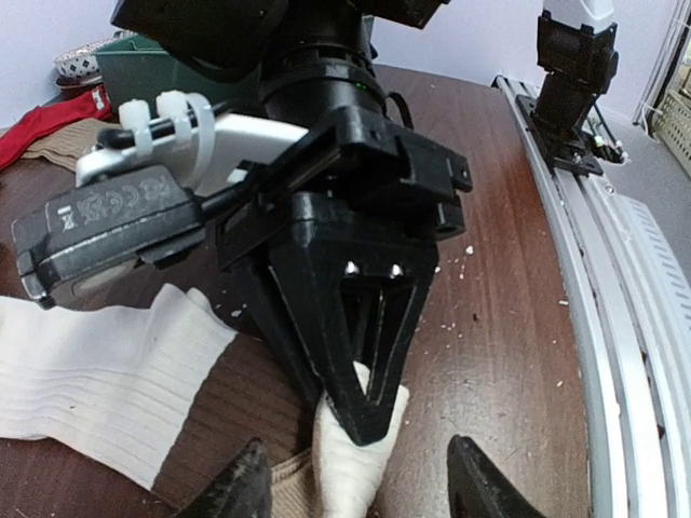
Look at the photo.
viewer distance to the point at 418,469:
13.1 centimeters
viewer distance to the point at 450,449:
9.3 centimeters
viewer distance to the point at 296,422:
14.1 centimeters
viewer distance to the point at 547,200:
27.9 centimeters
